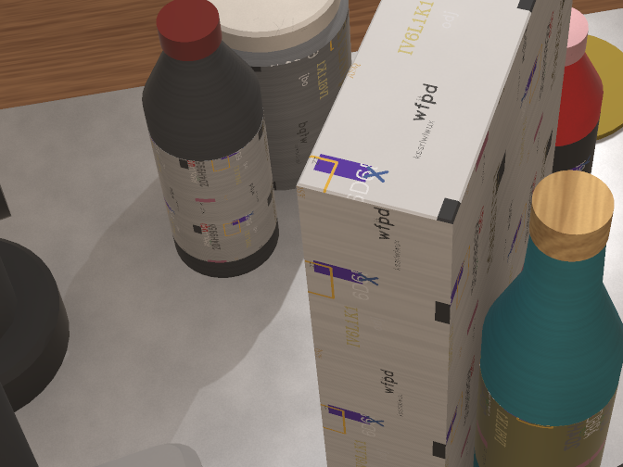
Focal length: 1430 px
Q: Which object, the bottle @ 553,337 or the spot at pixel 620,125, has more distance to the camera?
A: The spot at pixel 620,125 is more distant.
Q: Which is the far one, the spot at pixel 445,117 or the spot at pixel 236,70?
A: The more distant is the spot at pixel 236,70.
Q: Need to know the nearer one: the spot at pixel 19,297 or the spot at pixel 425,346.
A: Pretty sure it's the spot at pixel 425,346.
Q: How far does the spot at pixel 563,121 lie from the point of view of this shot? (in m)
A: About 0.714 metres from the camera.
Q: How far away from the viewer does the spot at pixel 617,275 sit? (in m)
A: Looks like 0.784 metres.
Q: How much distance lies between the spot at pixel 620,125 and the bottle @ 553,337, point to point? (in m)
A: Approximately 0.307 metres.
